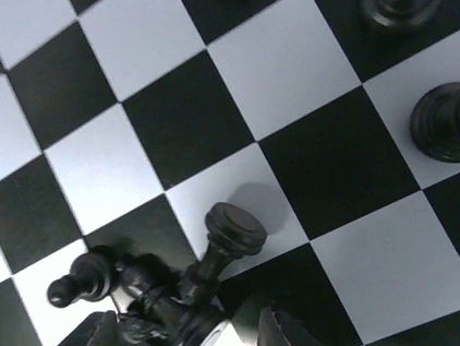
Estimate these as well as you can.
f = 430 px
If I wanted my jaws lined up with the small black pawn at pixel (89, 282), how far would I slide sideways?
29 millimeters left
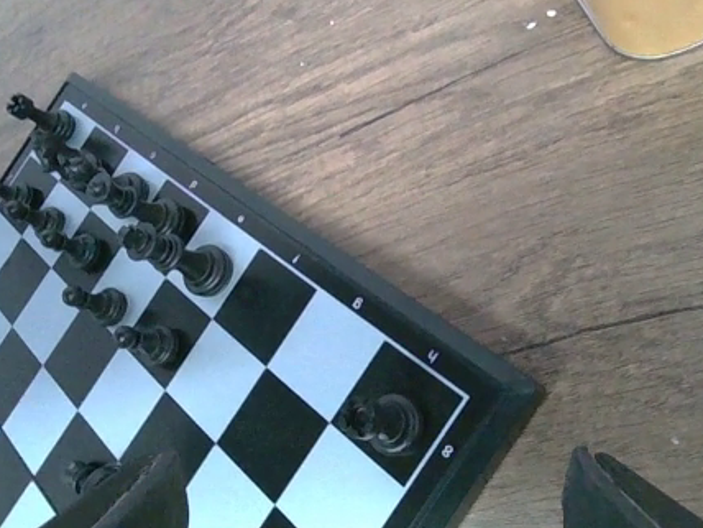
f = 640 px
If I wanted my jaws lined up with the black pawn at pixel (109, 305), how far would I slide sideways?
104 millimeters left
